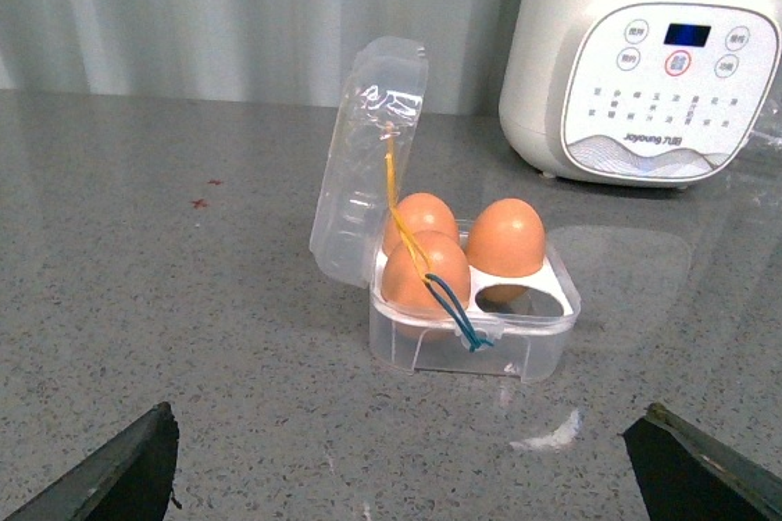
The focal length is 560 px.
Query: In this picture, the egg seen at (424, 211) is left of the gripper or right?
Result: right
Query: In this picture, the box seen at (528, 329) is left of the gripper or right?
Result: right
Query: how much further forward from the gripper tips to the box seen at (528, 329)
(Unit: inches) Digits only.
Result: 5.2
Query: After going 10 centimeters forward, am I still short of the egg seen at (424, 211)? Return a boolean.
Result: True
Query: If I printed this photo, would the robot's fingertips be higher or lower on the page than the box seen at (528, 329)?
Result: Lower
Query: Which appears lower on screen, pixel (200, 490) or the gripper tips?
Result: Pixel (200, 490)
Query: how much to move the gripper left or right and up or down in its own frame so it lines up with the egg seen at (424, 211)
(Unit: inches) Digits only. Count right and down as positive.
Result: [1.1, 1.2]
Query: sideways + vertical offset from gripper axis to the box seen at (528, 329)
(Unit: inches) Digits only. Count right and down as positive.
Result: [2.7, 2.5]
